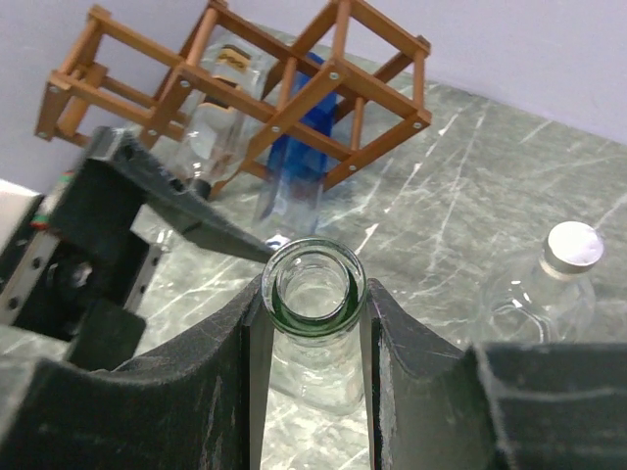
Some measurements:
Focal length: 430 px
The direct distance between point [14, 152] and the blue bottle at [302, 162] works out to 48 centimeters.
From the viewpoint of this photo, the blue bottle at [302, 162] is 53 centimeters away.
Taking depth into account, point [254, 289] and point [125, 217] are 15 centimeters apart.
